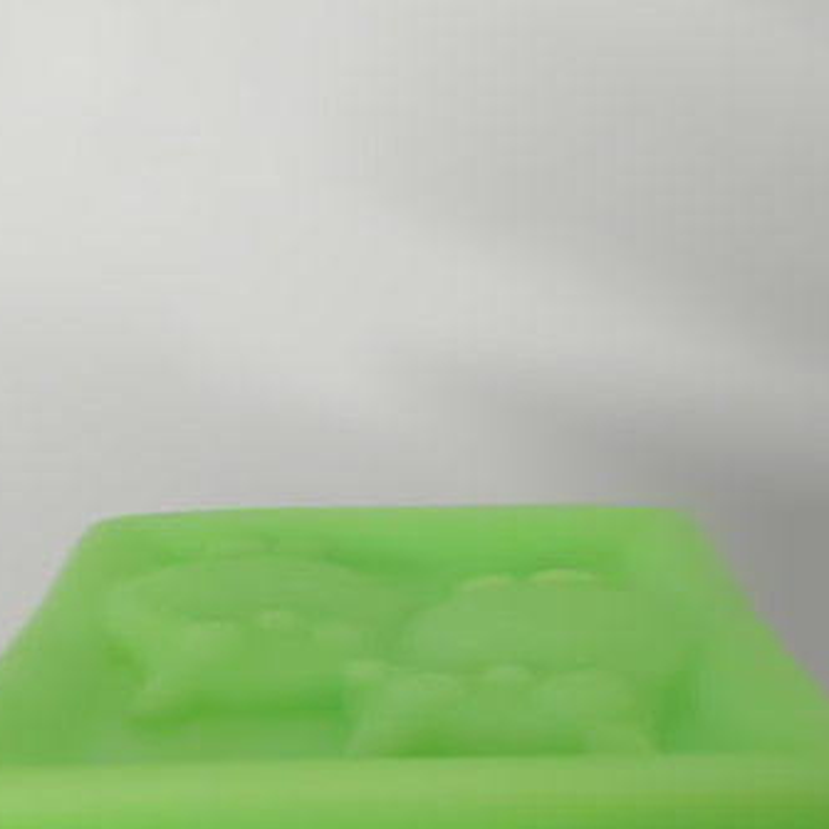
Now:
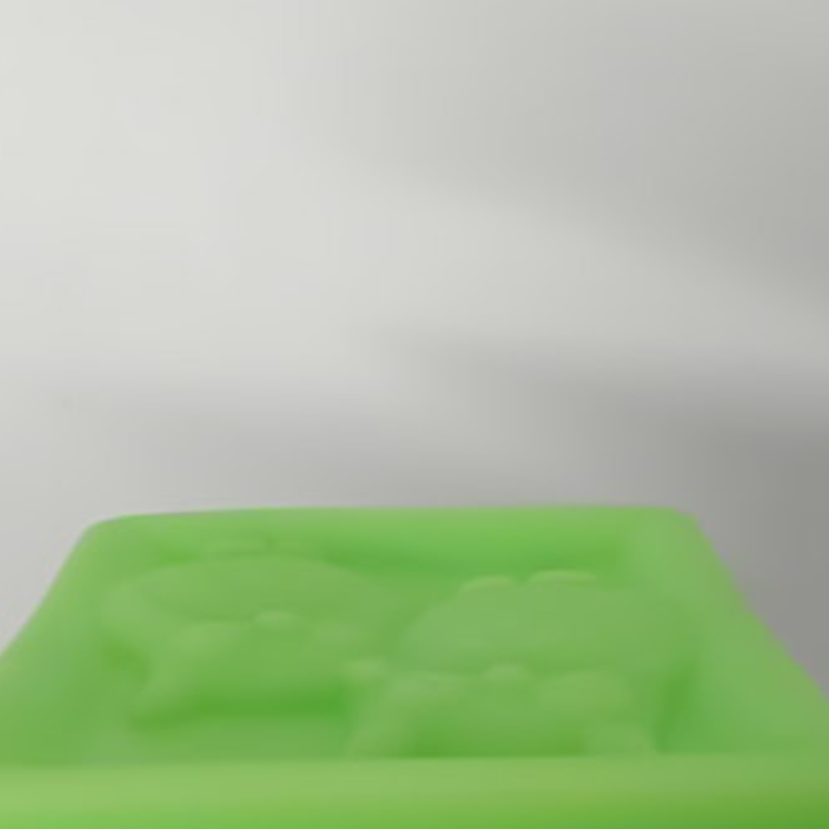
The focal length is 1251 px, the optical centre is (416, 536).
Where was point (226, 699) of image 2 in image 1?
moved
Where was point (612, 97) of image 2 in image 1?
out of view
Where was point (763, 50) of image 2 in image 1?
out of view
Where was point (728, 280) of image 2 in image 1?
[502, 137]
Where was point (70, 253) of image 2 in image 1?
out of view
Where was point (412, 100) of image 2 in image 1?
out of view
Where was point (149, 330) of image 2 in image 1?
out of view
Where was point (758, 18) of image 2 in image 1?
out of view
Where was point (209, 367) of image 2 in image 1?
out of view
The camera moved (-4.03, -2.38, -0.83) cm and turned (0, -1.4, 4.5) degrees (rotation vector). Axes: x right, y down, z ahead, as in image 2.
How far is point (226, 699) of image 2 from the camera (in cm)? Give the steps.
In image 1: it moved, so can't triangulate
Estimated depth ≈ 8.2 cm
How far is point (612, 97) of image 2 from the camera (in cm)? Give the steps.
In image 1: out of view, so can't triangulate
Estimated depth ≈ 21.2 cm
